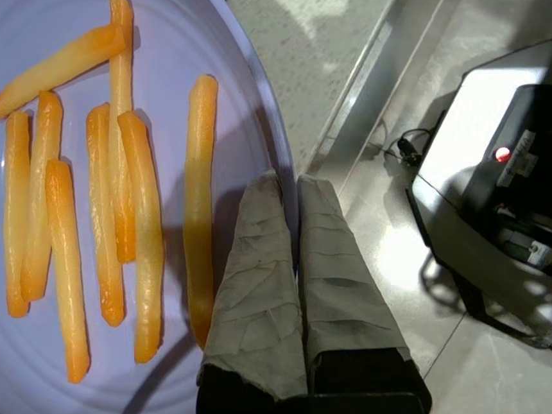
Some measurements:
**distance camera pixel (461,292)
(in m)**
0.831

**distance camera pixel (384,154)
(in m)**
1.002

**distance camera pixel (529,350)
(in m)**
0.925

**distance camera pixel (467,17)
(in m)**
0.988

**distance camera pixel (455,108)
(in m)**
0.800

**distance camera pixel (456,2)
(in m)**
0.989

